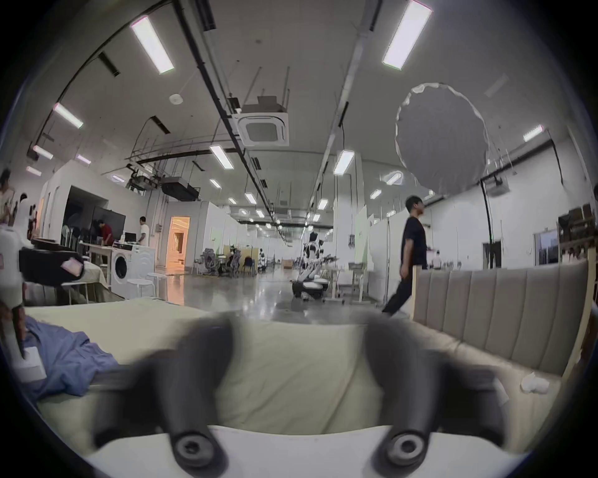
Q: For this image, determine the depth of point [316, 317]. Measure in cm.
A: Close to 258.6 centimetres.
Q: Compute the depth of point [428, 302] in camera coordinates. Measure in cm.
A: The depth is 85.9 centimetres.
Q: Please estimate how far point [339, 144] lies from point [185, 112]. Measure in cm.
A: I get 563.8 centimetres.
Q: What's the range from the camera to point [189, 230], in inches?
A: Around 256.2 inches.
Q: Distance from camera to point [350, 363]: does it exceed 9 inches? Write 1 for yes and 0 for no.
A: 1
